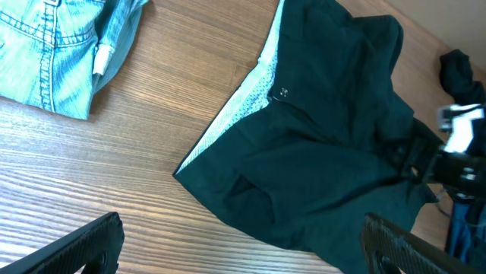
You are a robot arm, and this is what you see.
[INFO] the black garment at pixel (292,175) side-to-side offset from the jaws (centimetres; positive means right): 8.2
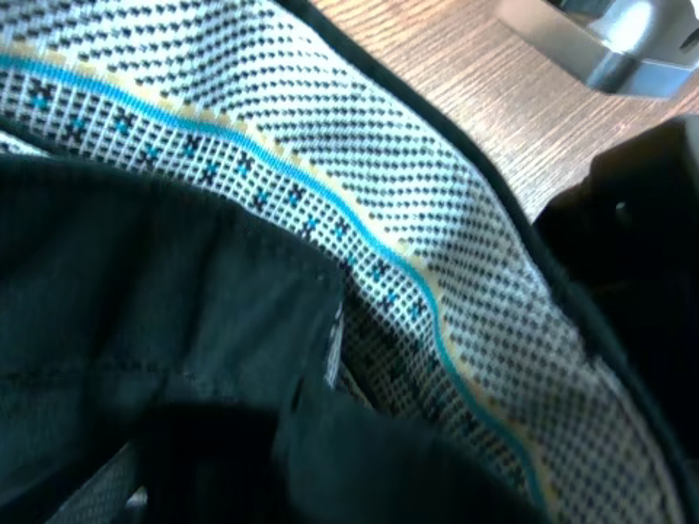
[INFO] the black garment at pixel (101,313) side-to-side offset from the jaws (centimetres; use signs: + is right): -6.4
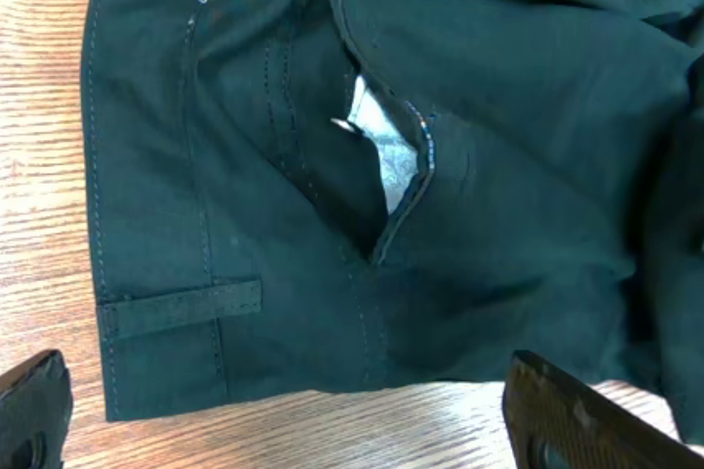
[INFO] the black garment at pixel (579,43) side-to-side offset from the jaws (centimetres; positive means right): 13.7
